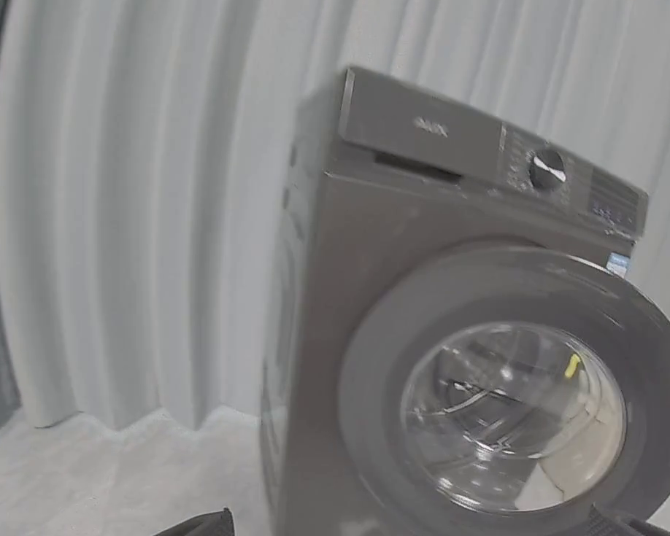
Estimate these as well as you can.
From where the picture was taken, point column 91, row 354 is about 83.9 centimetres away.
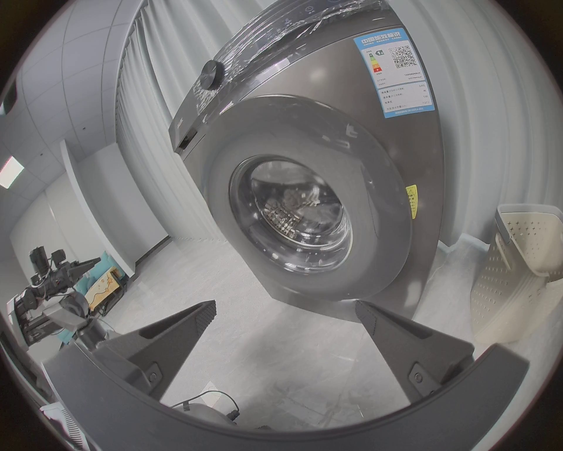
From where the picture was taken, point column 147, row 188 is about 209.9 centimetres away.
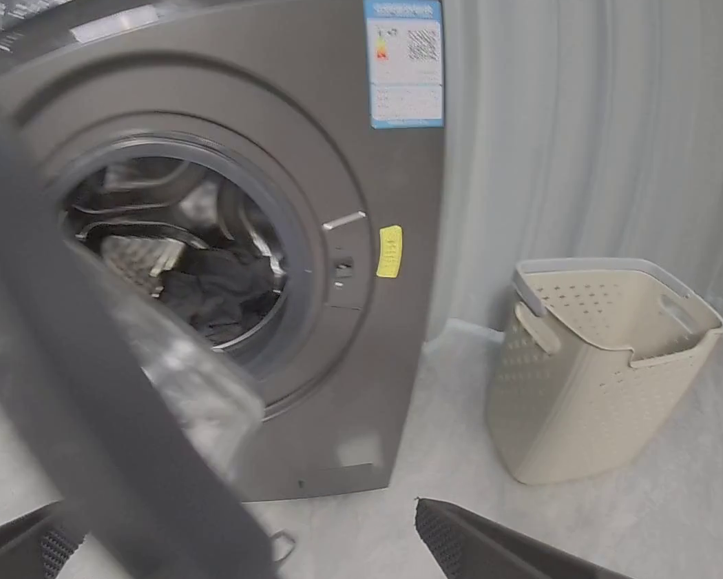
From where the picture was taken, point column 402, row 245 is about 37.2 centimetres away.
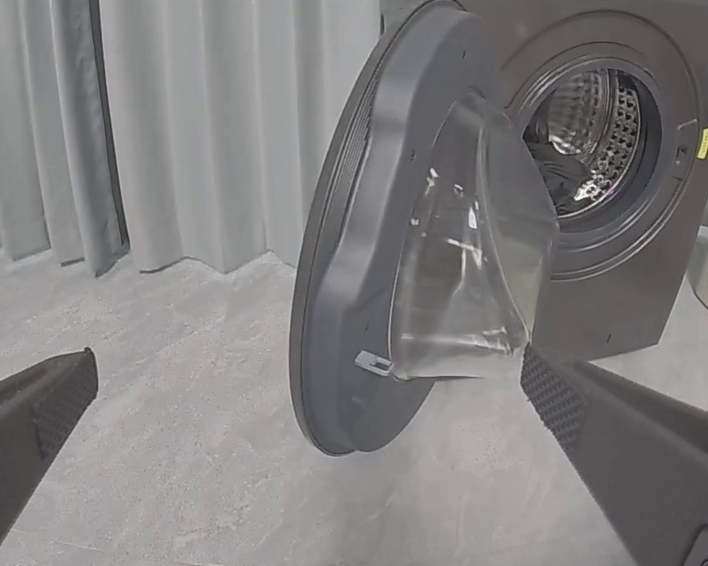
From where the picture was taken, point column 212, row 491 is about 70.9 centimetres away.
